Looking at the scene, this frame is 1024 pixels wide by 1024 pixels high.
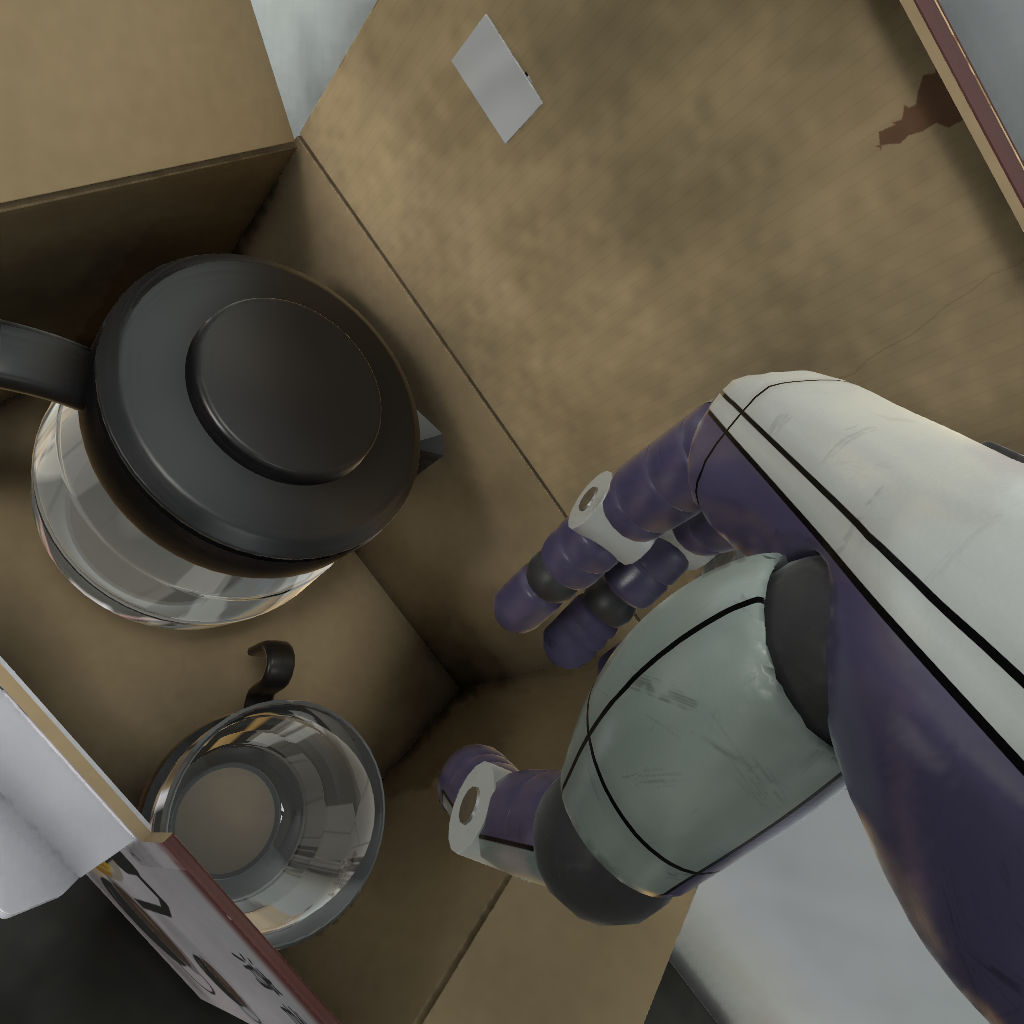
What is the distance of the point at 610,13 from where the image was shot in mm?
158

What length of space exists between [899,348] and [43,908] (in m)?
0.286

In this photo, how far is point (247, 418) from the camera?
0.187m

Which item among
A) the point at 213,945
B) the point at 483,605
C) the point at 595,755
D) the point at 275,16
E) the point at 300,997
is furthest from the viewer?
the point at 483,605

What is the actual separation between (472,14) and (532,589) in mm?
140

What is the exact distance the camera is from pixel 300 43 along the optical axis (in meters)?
0.220

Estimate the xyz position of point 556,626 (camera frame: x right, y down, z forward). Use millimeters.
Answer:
(12, 30, 188)

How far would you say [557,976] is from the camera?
17.4 cm

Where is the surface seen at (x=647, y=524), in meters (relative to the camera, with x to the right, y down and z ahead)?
(0.028, 0.003, 0.150)

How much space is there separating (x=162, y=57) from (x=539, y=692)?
231 millimetres

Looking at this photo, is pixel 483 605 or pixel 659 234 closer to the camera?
pixel 659 234

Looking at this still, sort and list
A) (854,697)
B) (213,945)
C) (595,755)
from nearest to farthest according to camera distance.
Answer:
(854,697) → (595,755) → (213,945)

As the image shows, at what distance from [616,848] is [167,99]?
204mm

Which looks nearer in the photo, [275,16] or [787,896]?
[275,16]

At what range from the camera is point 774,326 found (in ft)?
0.572

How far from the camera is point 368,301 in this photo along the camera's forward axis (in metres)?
0.244

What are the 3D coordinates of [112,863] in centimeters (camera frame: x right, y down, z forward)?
(-10.5, 9.3, 19.0)

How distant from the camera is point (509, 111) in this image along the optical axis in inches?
7.16

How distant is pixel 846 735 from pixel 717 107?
14.1 cm

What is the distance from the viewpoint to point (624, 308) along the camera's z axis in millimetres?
194

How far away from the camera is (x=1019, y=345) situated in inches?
5.85

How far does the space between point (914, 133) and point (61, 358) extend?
0.198 m
